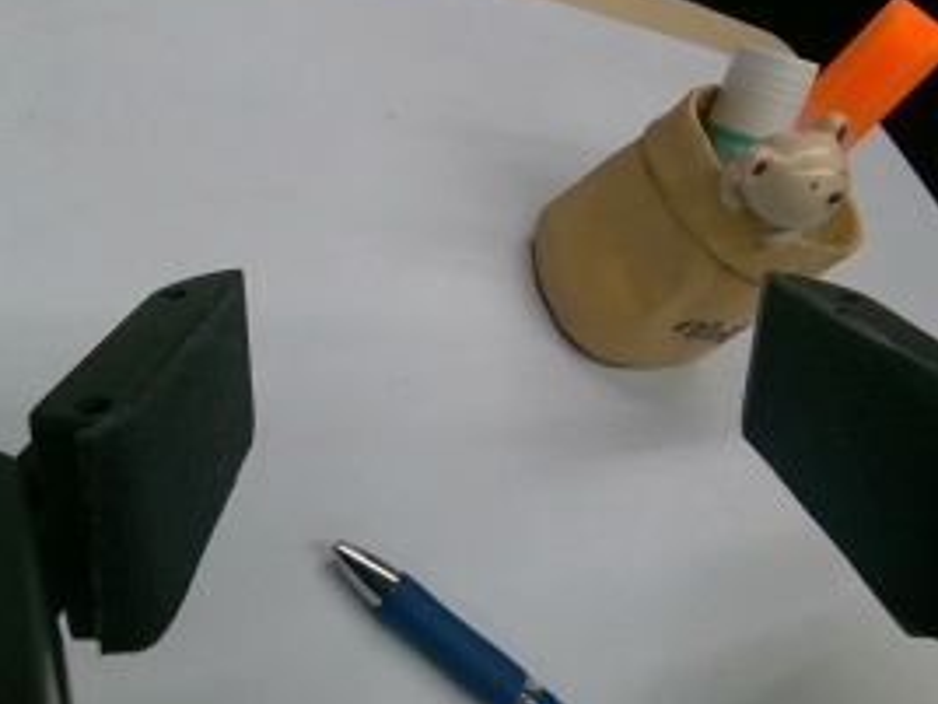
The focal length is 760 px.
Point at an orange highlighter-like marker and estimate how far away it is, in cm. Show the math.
Pixel: (901, 43)
Edges: (845, 51), (897, 103)
Span in pixels = √((897 − 845)² + (103 − 51)²) = 74 px
Real span ≈ 2.3 cm
Distance = focal length × real span ÷ span in pixels = 760 × 2.3 ÷ 74 = 23.6 cm
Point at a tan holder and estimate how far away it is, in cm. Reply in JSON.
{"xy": [656, 260], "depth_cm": 23.5}
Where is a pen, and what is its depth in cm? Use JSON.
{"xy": [428, 625], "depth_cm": 17.2}
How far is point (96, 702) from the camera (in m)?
0.140
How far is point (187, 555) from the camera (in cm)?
8.3
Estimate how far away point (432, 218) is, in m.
0.262
